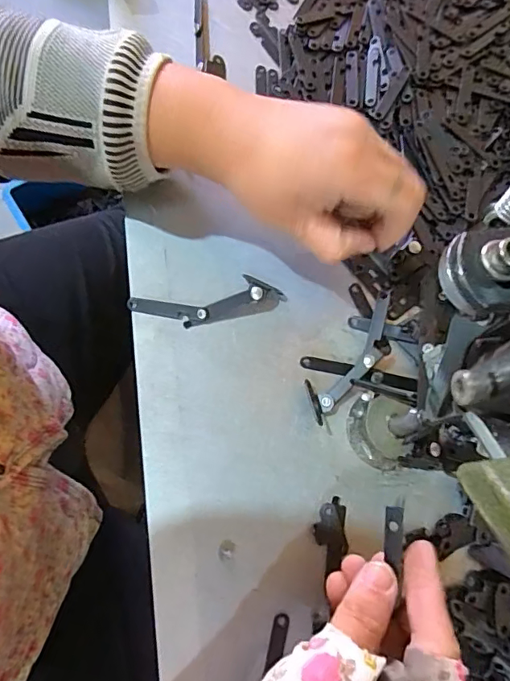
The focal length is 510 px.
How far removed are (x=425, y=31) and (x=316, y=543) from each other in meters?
0.38

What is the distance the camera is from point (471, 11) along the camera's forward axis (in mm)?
405

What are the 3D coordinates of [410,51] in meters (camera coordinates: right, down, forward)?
(0.118, -0.219, 0.389)

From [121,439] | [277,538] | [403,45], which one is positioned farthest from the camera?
[121,439]

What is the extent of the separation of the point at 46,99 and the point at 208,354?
171 millimetres

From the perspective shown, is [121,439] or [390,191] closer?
[390,191]

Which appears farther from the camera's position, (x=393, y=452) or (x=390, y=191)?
(x=393, y=452)

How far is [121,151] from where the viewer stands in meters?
0.28

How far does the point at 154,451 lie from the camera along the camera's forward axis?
0.30m

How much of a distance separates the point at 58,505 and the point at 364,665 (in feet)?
0.88

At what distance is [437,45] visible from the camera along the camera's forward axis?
15.42 inches

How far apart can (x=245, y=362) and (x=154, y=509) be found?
0.339 ft

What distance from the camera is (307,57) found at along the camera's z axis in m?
0.39

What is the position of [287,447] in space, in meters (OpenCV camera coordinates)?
(0.020, 0.065, 0.308)

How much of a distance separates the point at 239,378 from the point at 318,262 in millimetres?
97

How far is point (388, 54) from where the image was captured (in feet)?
1.27

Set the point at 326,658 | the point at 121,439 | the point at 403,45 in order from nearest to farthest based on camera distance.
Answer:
the point at 326,658 → the point at 403,45 → the point at 121,439

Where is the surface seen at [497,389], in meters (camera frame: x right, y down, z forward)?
(0.084, 0.017, 0.178)

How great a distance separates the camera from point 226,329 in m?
0.33

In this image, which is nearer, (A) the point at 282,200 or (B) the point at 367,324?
(A) the point at 282,200

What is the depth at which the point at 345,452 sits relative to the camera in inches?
12.19

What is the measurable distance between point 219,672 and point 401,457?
15.7 cm

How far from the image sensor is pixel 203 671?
0.885 feet
